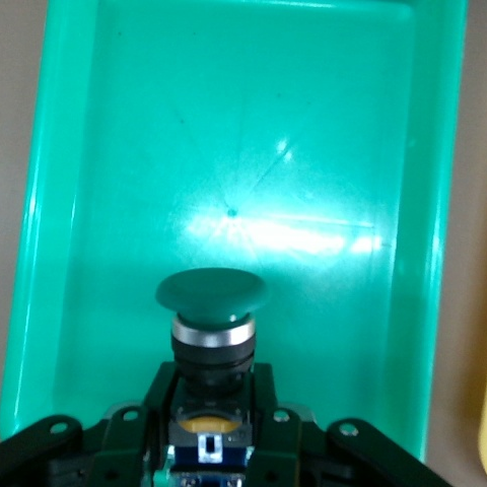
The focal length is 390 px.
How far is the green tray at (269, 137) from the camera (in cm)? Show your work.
True size ≈ 25.0 cm
Edge pixels: (26, 200), (443, 237)
Apparent size = sqrt((443 - 26)^2 + (237 - 200)^2) = 419 px
Depth = focal length * true size / apparent size = 390 * 25.0 / 419 = 23.3 cm
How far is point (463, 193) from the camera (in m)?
0.25
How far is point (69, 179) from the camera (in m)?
0.26
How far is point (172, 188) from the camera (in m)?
0.26
